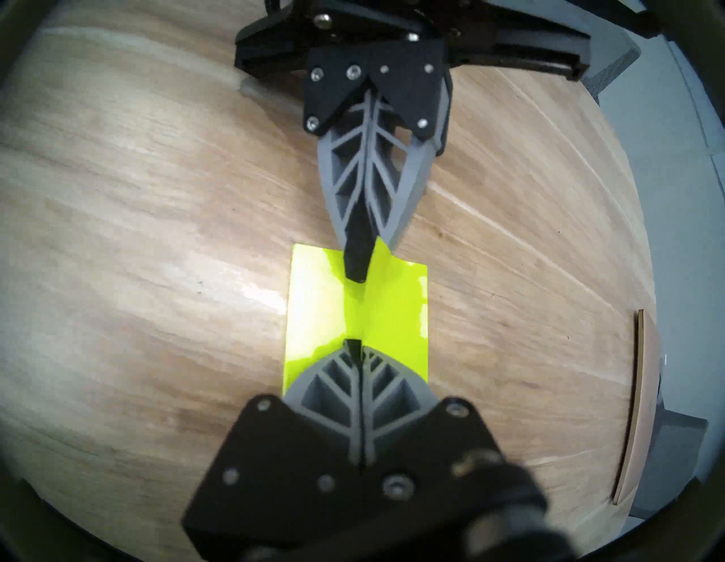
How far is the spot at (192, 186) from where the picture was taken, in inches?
about 4.4 inches
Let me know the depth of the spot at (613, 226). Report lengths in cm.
about 35.0 centimetres
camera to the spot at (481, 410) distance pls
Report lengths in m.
about 0.165 metres
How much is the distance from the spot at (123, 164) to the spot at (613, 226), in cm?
about 54.1 centimetres
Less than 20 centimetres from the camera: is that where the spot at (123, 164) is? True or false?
true
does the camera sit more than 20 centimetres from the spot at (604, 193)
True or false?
true
